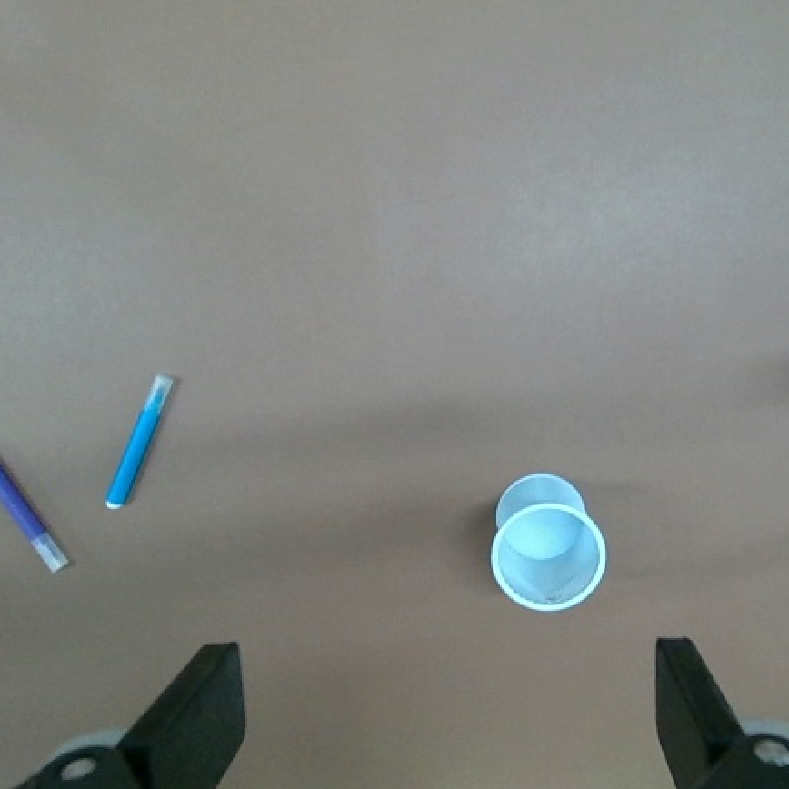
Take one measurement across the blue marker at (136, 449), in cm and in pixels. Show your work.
Actual span ≈ 13.3 cm
Opposite edges: (113, 507), (166, 376)
Span in the image = √((166 - 113)² + (507 - 376)²) = 141 px
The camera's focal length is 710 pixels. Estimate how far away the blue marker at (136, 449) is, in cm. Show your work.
Depth = focal length · actual span / span in the image = 710 · 13.3 / 141 = 67.0 cm
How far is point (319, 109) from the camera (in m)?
0.60
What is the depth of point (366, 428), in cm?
64.0
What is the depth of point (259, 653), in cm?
67.1
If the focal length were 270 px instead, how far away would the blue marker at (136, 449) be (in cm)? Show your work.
Depth = focal length · actual span / span in the image = 270 · 13.3 / 141 = 25.5 cm
